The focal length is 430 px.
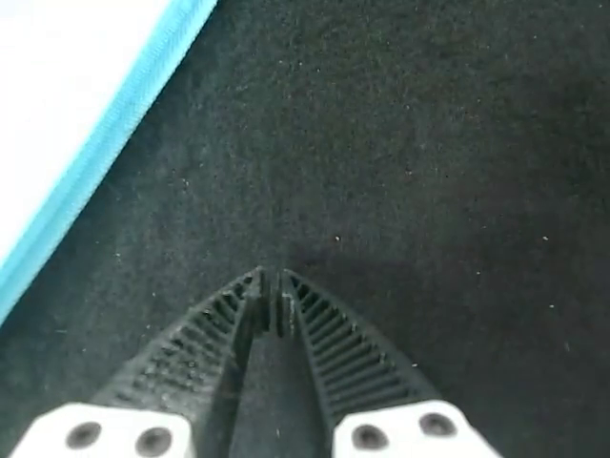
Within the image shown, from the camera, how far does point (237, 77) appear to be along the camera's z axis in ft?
0.50

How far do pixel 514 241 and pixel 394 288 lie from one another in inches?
1.64

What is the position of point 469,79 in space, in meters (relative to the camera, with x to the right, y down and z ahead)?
(0.058, -0.050, 0.149)

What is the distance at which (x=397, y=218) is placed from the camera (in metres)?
0.14

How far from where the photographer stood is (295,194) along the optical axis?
145mm

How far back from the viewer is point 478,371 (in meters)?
0.13

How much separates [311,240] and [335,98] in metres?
0.05

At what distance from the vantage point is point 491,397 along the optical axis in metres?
0.13

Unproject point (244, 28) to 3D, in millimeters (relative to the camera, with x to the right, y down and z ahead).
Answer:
(-20, -71, 156)

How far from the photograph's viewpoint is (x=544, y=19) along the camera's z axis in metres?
0.15

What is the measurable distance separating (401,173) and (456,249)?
31 millimetres

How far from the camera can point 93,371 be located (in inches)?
5.46

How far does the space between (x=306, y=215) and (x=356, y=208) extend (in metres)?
0.02

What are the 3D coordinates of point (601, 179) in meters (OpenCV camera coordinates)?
(0.099, -0.015, 0.141)

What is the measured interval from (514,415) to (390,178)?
0.08 meters

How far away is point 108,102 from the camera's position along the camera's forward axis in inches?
6.03

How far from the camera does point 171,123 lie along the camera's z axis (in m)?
0.15

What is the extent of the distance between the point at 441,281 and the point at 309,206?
49mm
